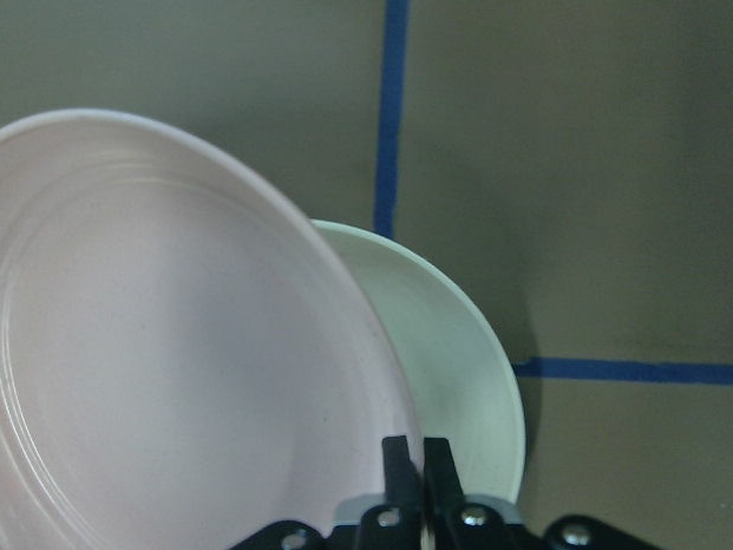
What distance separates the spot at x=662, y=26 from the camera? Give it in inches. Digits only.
8.9
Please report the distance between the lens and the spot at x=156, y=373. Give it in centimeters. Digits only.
20.2
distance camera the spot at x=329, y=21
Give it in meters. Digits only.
0.240
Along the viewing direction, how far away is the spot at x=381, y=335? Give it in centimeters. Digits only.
16.6
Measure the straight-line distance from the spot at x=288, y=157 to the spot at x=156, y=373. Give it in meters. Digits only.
0.111
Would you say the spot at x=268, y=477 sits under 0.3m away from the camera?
Yes.
